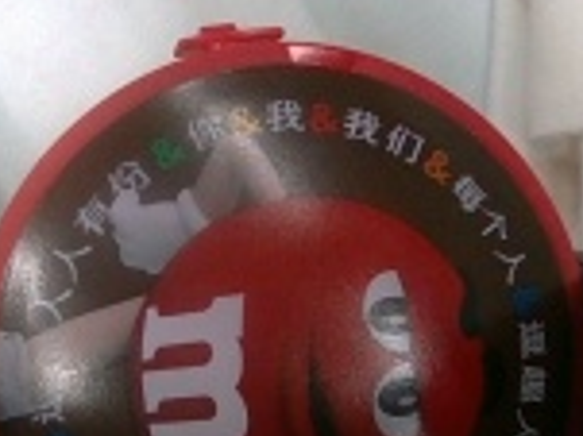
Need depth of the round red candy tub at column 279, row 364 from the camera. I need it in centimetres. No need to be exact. 8 cm
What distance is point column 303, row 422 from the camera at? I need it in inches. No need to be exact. 3 in
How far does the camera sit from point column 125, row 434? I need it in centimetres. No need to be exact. 8 cm
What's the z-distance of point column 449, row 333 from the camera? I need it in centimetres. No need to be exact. 9 cm
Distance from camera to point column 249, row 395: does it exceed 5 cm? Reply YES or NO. YES
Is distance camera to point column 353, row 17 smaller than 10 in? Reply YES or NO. YES
